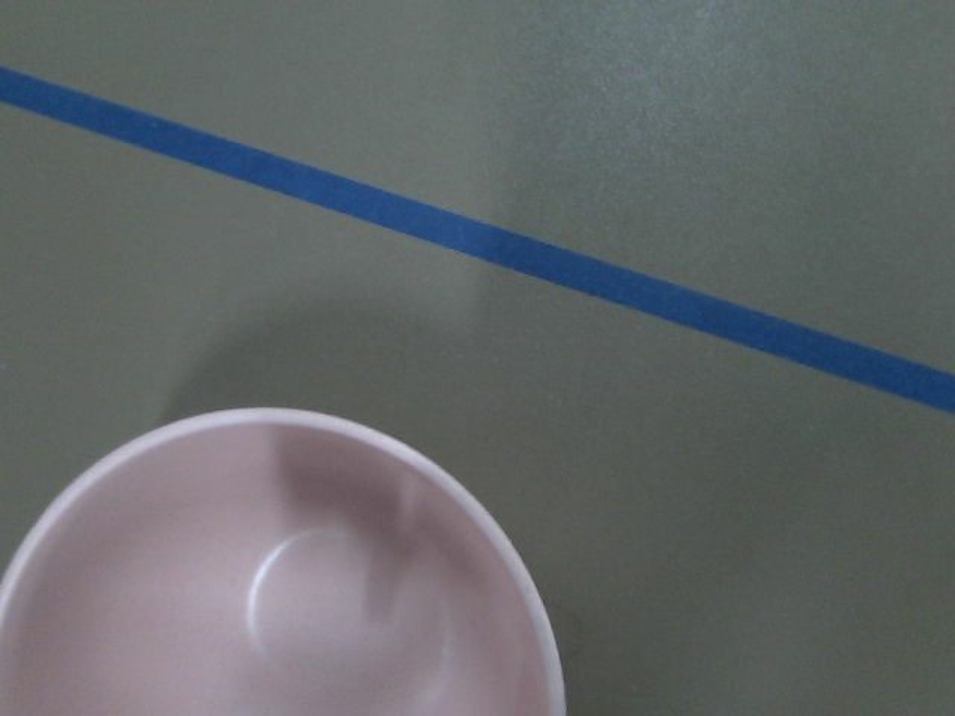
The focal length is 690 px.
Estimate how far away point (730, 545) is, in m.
0.193
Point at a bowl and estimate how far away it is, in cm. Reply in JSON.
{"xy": [257, 560], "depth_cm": 18.5}
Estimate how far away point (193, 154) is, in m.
0.206
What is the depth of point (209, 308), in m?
0.204
